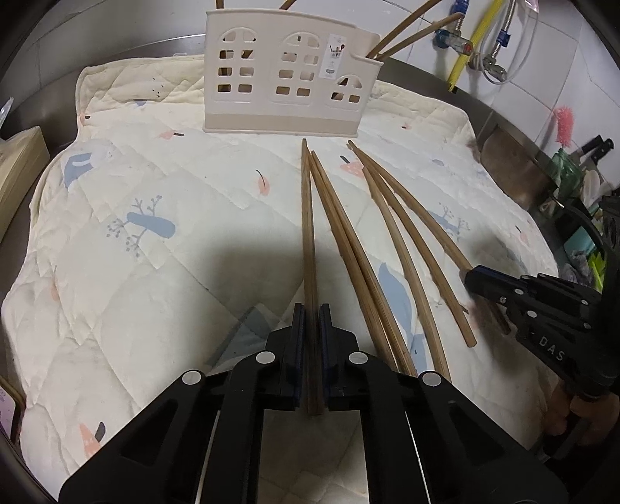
Query: what depth is the spot at column 223, row 297 at
Measure in millimeters. Use a full sentence.
Result: The spot at column 223, row 297 is at a depth of 125 mm.
Query: Farther one, the spot at column 224, row 138 or the spot at column 493, row 325? Use a full sentence.
Result: Looking at the spot at column 224, row 138 and the spot at column 493, row 325, the one further back is the spot at column 224, row 138.
Query: How far is the spot at column 266, row 430 from where the picture was taken (millimeters)? Use a full sentence.
Result: From where the picture was taken, the spot at column 266, row 430 is about 88 mm away.
Query: closer to camera: the spot at column 175, row 194 or the spot at column 512, row 182? Use a full sentence.
Result: In the comparison between the spot at column 175, row 194 and the spot at column 512, row 182, the closer to the camera is the spot at column 175, row 194.
